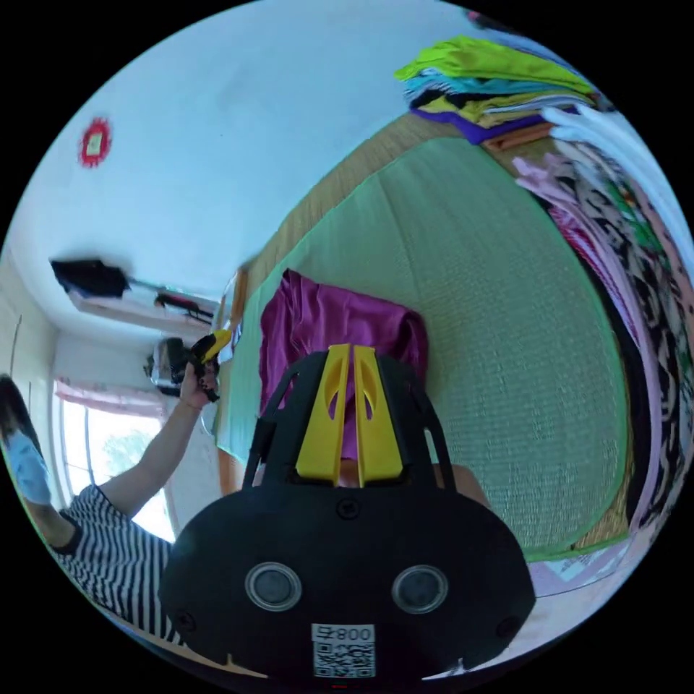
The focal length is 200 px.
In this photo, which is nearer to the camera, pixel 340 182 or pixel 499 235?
pixel 499 235

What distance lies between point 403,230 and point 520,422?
42.5 centimetres

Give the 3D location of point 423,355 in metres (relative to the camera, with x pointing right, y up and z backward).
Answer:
(0.120, -0.004, -0.320)

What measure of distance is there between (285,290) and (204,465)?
4979 mm

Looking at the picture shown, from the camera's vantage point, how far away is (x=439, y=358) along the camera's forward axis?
12.01 inches

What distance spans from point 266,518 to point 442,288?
365 mm

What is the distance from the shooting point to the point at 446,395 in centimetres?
28.6

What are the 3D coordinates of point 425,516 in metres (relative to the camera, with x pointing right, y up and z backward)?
(0.021, -0.044, -0.042)

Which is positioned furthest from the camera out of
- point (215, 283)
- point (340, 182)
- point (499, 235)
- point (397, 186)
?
point (215, 283)

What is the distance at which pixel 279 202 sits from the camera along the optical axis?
34.92 inches

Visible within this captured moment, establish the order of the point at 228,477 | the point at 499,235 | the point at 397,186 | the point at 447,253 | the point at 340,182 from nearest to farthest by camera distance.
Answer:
the point at 499,235, the point at 447,253, the point at 397,186, the point at 340,182, the point at 228,477

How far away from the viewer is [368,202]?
499mm

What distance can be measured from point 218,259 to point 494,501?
1.808m

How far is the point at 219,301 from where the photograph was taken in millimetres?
1794

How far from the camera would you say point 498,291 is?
0.249m

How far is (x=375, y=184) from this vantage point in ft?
1.610

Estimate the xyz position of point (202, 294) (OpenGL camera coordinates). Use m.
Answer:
(-1.430, 0.568, -1.637)

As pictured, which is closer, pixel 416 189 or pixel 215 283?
pixel 416 189

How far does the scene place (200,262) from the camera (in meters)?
1.217

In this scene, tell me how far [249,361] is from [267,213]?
0.835 meters

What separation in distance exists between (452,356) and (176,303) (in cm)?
228.8

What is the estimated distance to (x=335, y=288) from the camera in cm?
50.7

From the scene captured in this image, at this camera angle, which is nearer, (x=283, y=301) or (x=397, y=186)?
(x=397, y=186)
